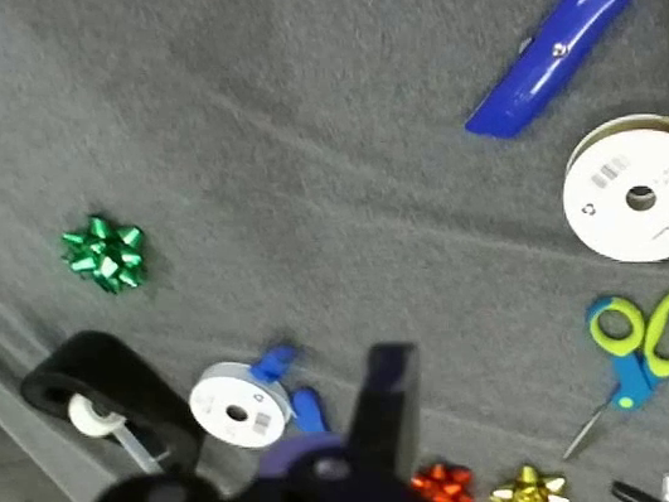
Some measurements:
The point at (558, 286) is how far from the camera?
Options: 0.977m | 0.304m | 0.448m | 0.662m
0.662m

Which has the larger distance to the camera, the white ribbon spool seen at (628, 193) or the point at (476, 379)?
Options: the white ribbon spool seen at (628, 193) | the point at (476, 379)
the point at (476, 379)

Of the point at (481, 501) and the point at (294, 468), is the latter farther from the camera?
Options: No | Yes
No

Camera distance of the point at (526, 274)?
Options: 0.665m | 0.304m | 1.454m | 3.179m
0.665m

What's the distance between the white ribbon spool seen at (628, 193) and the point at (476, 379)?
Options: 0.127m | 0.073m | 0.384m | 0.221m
0.221m

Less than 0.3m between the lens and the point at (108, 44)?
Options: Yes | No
No

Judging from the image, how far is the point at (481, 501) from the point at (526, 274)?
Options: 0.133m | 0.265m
0.265m

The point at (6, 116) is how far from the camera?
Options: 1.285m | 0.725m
0.725m

